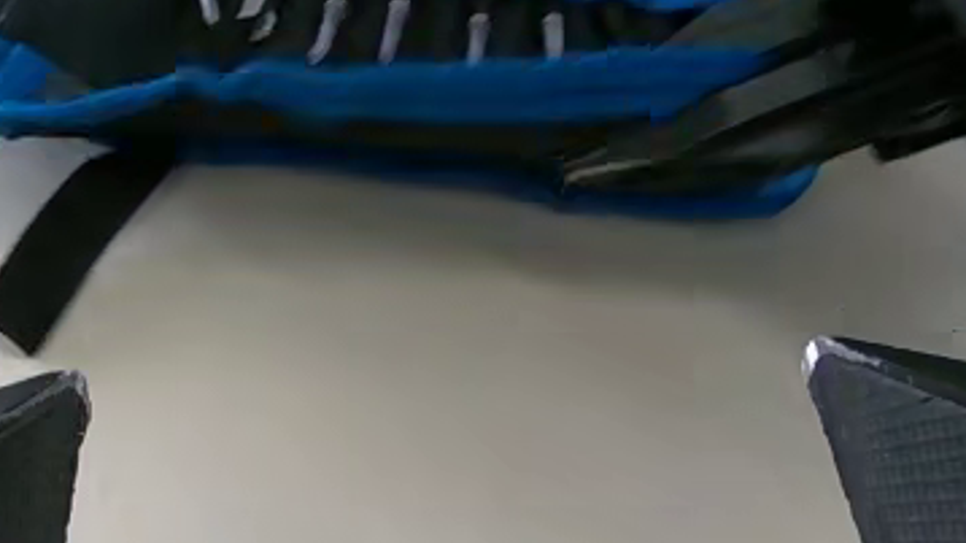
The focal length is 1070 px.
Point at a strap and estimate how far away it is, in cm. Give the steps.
Pixel: (74, 249)
Edges: (43, 209), (101, 252)
Span in the image = sqrt((101 - 43)^2 + (252 - 209)^2) = 72 px
Real span: about 1.5 cm
Depth = focal length * real span / span in the image = 1070 * 1.5 / 72 = 22.3 cm
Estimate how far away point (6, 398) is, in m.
0.089
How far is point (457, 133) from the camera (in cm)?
21.2
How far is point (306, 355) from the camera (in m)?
0.194
